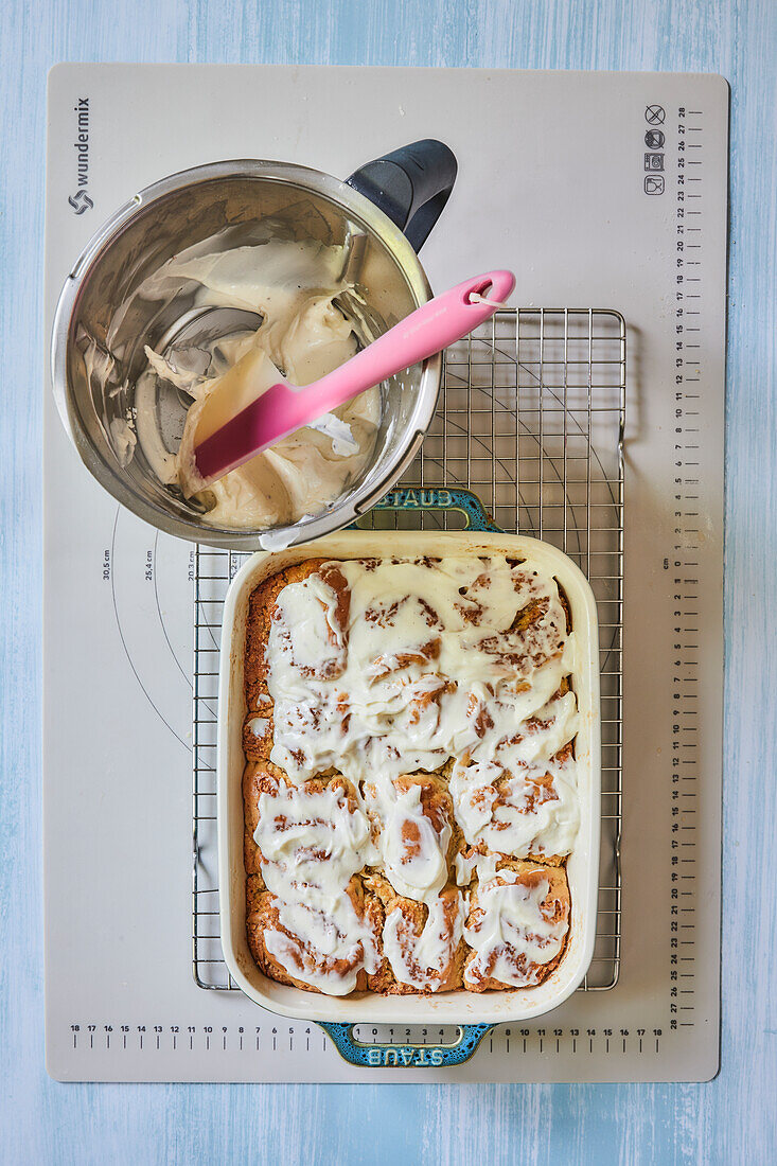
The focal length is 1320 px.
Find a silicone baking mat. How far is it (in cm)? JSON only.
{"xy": [128, 583], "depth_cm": 85.0}
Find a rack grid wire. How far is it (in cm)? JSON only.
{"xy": [528, 486], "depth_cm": 84.2}
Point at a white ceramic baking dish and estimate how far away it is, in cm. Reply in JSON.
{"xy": [232, 804], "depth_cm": 77.4}
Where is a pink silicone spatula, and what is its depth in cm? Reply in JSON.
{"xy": [350, 374], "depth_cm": 65.3}
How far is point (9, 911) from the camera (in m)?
0.86
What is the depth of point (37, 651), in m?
0.86
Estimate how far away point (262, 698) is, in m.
0.78
